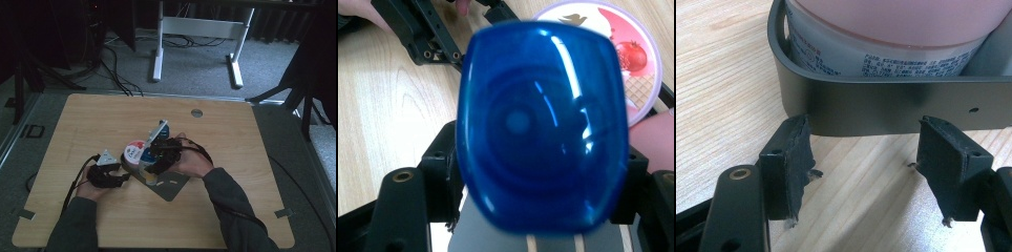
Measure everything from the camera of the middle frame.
**Compare the depth of the pink-lidded tub at pixel column 629, row 58 and the spot at pixel column 342, row 95. Which is farther? Answer in a sentence.**
Looking at the pink-lidded tub at pixel column 629, row 58 and the spot at pixel column 342, row 95, the one further back is the spot at pixel column 342, row 95.

**What is the depth value of the spot at pixel column 384, row 142? Report lengths in cm. Answer in a sentence.**
The spot at pixel column 384, row 142 lies at roughly 20.7 cm from the camera.

**From where the camera stands, is the spot at pixel column 571, row 22 or the spot at pixel column 404, row 106 closer? Answer in a sentence.**
Of the spot at pixel column 571, row 22 and the spot at pixel column 404, row 106, nearest the camera position is the spot at pixel column 571, row 22.

**Can you tell me whether the spot at pixel column 624, row 60 or the spot at pixel column 663, row 164 is closer to the camera? Answer in a sentence.**
Comparing how far the spot at pixel column 624, row 60 and the spot at pixel column 663, row 164 are from the camera, the nearer is the spot at pixel column 663, row 164.

**the depth at the spot at pixel column 362, row 215? Report lengths in cm. Answer in a sentence.**
Measured from the camera, the spot at pixel column 362, row 215 is 6.6 cm away.

**Quick check: how far is the pink-lidded tub at pixel column 629, row 58 from the spot at pixel column 624, row 60? Report lengths in cm. Answer in a sentence.**
Going straight from the pink-lidded tub at pixel column 629, row 58 to the spot at pixel column 624, row 60 covers 0.4 cm.

**What's the distance between the spot at pixel column 384, row 142 and the spot at pixel column 404, row 106? Report lengths in cm. Answer in a sentence.**
A straight line from the spot at pixel column 384, row 142 to the spot at pixel column 404, row 106 would be 3.8 cm long.

